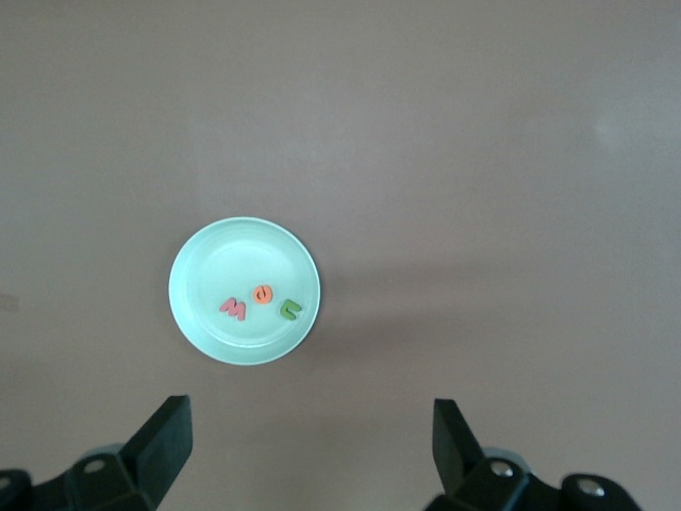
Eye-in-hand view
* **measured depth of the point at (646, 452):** 61.1cm
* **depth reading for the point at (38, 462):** 58.7cm
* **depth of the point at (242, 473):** 59.8cm
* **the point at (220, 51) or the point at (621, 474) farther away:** the point at (621, 474)
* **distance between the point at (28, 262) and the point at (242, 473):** 41.9cm
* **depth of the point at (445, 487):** 13.0cm
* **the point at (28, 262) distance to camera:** 55.4cm
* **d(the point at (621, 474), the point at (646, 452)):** 4.8cm
